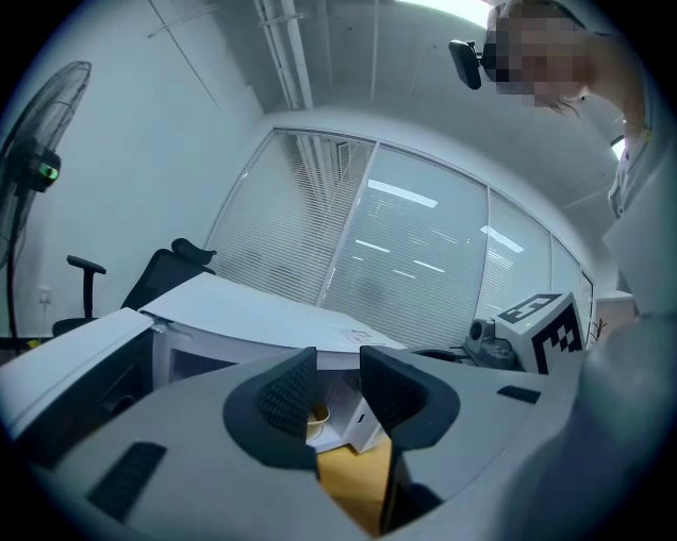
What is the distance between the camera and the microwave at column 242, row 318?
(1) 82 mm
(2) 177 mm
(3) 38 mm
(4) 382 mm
2
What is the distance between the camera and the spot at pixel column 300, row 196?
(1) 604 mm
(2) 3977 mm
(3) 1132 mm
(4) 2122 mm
3
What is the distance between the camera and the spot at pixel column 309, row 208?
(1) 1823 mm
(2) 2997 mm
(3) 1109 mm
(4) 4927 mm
3
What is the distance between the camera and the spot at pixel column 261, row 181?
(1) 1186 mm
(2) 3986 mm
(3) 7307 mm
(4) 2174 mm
1
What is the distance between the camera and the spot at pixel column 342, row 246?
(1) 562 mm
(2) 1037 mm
2
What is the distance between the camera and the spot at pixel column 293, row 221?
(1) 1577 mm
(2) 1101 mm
2
